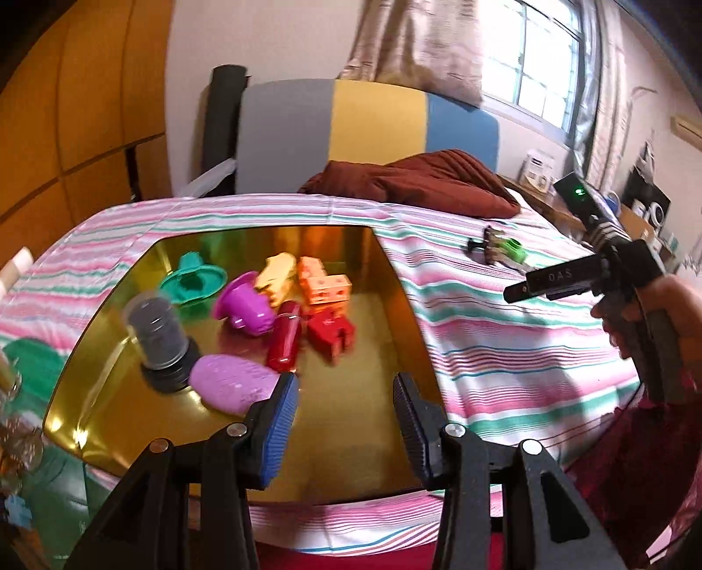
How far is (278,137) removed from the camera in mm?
874

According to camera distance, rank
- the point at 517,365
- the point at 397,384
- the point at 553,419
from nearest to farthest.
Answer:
the point at 397,384 → the point at 553,419 → the point at 517,365

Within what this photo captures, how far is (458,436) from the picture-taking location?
72 mm

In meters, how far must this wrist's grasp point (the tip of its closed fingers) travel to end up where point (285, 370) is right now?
0.074

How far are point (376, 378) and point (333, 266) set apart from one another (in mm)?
158

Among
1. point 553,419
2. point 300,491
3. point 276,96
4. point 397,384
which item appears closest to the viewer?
point 397,384

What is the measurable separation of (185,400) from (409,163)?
2.629 feet

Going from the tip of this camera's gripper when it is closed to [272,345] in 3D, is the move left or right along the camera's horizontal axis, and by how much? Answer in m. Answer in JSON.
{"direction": "left", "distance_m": 0.056}

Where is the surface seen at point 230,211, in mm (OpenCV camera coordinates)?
(-214, -175, 450)

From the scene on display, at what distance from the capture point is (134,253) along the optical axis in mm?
325

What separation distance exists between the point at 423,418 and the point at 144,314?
0.180m

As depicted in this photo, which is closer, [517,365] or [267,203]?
[517,365]

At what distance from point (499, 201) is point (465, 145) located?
0.600 m

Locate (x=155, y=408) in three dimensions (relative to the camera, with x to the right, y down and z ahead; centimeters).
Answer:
(-14.9, 8.1, 16.4)

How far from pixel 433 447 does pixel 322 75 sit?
4.528 feet

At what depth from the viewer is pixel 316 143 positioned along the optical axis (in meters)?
0.893

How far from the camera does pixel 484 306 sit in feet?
0.949

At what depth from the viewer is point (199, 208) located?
0.465m

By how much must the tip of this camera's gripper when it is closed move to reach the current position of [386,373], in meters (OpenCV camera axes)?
(0.034, 0.020, 0.081)

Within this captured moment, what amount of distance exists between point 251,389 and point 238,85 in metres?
1.262

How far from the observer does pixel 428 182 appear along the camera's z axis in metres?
0.530

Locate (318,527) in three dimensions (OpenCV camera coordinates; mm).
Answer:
(-17, 138, 126)

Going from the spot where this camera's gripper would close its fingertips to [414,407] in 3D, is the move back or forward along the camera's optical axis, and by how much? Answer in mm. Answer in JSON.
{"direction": "back", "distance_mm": 41}

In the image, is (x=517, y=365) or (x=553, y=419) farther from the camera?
(x=517, y=365)

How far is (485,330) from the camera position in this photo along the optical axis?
0.844 ft

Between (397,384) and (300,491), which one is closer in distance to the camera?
(397,384)

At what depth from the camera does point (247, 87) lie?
783 millimetres
